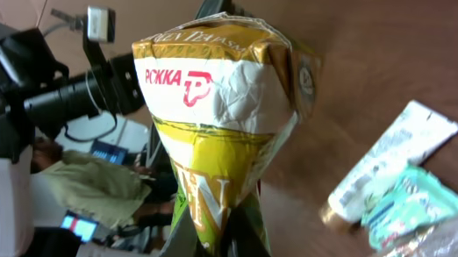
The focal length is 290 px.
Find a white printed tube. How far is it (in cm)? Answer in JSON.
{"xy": [422, 129], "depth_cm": 37.6}
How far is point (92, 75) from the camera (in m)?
0.332
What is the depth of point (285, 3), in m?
0.962
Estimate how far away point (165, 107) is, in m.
0.074
